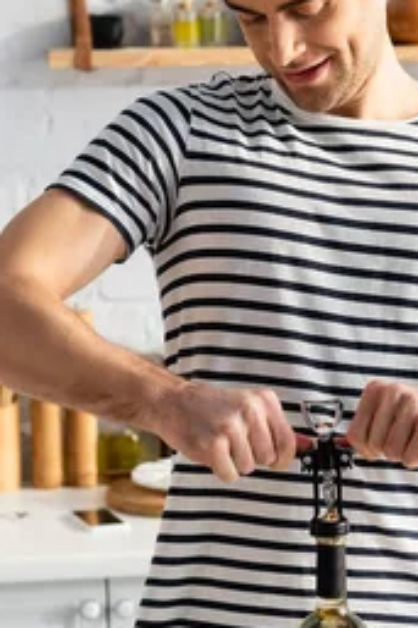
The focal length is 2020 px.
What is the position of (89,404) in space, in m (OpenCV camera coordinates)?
(-0.12, 0.09, 2.03)

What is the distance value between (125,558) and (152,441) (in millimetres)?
511

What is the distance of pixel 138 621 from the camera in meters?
2.18

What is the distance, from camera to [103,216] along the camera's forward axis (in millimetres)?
2137

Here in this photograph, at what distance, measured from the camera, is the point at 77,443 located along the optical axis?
149 inches

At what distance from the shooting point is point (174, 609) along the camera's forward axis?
212cm

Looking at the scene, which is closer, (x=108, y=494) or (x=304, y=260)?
(x=304, y=260)

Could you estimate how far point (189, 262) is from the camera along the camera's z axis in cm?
218

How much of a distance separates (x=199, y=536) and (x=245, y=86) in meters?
0.51

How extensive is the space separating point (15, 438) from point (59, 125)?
23.5 inches

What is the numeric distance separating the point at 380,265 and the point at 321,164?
0.44 ft

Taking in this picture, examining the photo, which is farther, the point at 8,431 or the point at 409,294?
the point at 8,431

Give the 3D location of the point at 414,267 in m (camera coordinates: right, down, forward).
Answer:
(0.22, -0.05, 2.13)

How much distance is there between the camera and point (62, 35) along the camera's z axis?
3816 millimetres

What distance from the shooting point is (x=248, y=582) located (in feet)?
6.83

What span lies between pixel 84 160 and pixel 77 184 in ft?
0.11

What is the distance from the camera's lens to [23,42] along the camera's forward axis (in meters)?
3.82

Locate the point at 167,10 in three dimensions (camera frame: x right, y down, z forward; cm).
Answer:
(-8, -56, 372)

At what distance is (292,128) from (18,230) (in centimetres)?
32

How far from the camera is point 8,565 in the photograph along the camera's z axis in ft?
10.7
